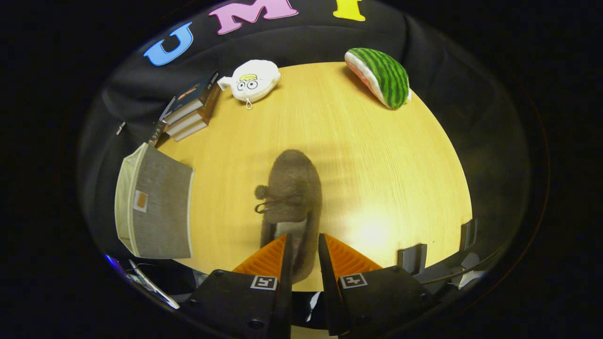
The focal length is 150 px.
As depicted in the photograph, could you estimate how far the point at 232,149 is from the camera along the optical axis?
1.118 ft

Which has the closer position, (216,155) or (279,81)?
(216,155)

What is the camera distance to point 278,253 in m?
0.11

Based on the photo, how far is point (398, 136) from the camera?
11.01 inches

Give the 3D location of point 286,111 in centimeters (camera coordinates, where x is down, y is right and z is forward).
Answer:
(-18.5, -5.1, 35.8)

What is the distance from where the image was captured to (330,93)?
1.201ft

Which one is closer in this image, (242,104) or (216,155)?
(216,155)

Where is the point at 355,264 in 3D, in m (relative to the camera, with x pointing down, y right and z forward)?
(0.069, 0.033, 0.084)

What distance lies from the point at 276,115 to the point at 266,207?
10.95 inches

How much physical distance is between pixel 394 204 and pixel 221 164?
0.38 metres

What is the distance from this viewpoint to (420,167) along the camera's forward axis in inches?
9.64

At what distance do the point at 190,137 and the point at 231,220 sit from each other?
0.38m

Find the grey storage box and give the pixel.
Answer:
(158, 207)

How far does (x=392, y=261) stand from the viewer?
192mm

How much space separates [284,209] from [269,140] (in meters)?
0.20

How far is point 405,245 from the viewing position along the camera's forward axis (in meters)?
0.20

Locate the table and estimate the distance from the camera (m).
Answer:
(387,165), 0.260 m

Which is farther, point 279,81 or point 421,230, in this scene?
point 279,81

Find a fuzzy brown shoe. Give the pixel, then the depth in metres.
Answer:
[292,188], 0.201 metres

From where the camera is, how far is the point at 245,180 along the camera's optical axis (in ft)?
0.98
